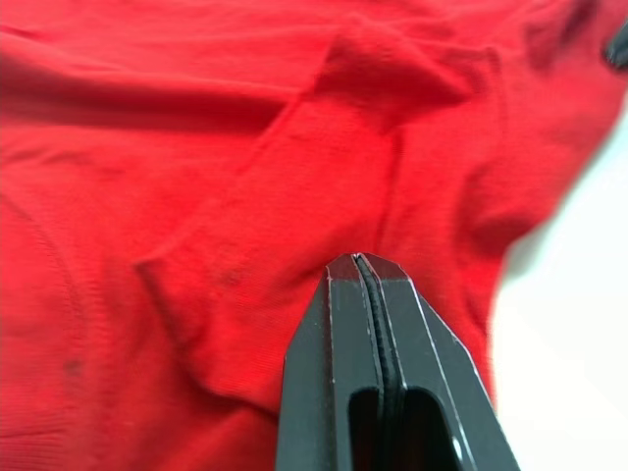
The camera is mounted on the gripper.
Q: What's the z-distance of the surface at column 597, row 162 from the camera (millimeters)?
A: 116mm.
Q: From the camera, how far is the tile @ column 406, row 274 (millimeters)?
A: Not in the image.
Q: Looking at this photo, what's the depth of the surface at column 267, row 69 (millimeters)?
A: 134mm.
